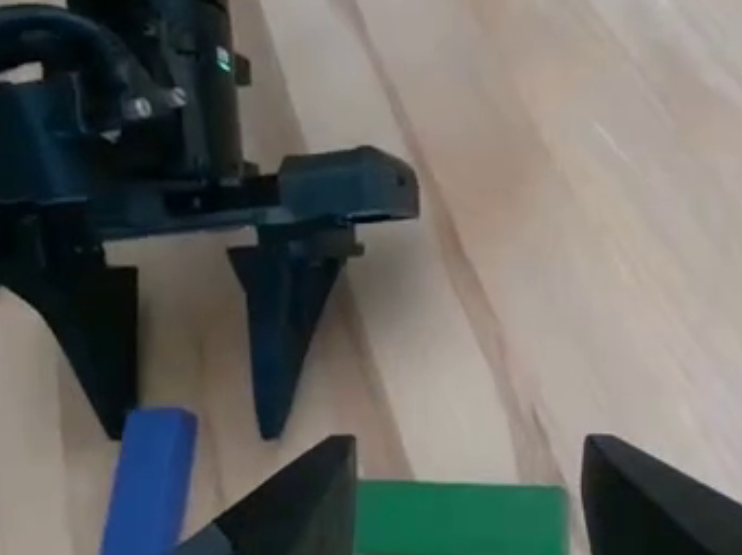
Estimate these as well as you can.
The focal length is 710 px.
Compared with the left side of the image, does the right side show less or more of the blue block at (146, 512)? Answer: Less.
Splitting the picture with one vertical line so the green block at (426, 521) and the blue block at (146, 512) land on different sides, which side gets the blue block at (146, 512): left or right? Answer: Left.
